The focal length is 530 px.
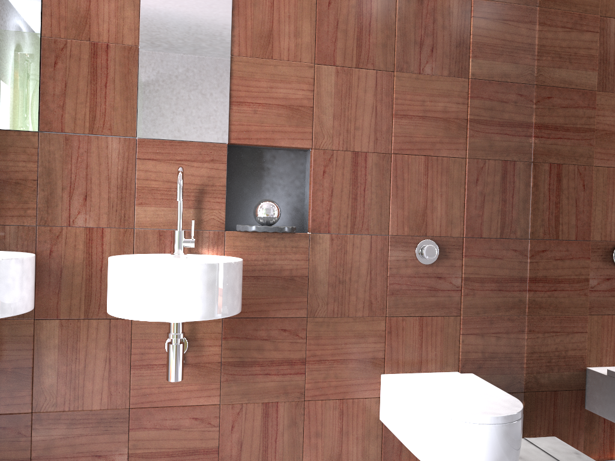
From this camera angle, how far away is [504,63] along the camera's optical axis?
2.16m

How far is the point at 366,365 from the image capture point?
81.3 inches

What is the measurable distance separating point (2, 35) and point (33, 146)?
37cm

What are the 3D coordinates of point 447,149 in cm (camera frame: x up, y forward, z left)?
(32, 212, -55)

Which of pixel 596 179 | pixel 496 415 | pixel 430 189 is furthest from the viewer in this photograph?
pixel 430 189

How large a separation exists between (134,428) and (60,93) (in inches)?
46.8

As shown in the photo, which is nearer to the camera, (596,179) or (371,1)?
(596,179)

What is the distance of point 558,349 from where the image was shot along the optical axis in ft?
6.59

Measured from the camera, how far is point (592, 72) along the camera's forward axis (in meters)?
1.88

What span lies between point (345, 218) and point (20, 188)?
1137mm

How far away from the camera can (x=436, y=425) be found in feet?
5.39

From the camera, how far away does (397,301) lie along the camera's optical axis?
208cm

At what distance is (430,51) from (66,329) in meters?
1.70

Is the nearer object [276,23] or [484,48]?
[276,23]

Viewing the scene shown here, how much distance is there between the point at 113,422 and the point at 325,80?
146 centimetres

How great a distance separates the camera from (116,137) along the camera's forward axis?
1.85 m

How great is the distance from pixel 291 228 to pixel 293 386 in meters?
0.60

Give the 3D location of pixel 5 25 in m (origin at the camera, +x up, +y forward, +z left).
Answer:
(0.68, 1.76, 1.00)

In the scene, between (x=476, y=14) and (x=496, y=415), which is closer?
(x=496, y=415)

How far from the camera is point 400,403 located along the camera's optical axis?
6.16 ft

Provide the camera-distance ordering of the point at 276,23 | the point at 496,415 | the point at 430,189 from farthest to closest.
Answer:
the point at 430,189 → the point at 276,23 → the point at 496,415

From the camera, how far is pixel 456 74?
2.12 meters

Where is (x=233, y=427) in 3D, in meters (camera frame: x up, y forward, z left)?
(-0.73, 1.96, 0.27)
